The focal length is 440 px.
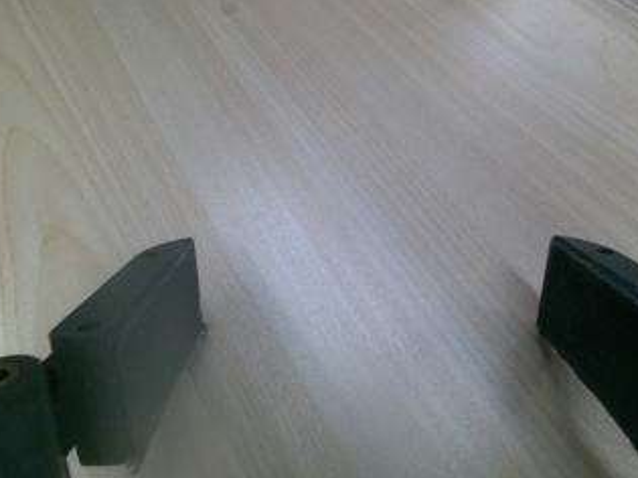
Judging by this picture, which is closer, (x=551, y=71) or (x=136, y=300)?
(x=136, y=300)

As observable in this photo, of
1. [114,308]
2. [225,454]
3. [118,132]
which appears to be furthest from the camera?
[118,132]

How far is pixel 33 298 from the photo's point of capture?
4.28 inches

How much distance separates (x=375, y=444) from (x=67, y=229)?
9.4 centimetres

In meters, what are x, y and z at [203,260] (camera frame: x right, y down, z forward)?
(-0.029, 0.005, 0.111)

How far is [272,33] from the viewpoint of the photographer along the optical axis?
0.154 meters

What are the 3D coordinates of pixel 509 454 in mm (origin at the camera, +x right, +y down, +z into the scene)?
(38, 43, 87)

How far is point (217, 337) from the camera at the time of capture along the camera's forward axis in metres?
0.101

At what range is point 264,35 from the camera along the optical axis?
0.153 metres

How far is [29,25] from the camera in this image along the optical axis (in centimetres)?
16.1

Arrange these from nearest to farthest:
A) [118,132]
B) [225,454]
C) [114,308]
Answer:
1. [114,308]
2. [225,454]
3. [118,132]

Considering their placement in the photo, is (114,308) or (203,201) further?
(203,201)

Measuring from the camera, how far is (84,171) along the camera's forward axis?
127 mm

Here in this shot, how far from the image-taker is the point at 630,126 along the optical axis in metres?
0.127

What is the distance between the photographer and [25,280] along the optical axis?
4.38 inches

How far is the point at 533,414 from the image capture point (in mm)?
90

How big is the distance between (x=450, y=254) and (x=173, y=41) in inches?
4.69

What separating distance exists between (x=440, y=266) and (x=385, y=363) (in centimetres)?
2.8

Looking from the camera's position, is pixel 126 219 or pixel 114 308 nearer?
pixel 114 308

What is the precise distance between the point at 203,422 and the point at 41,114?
109mm

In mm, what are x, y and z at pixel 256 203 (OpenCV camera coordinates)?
(-17, -10, 119)

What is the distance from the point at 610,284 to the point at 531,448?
41mm
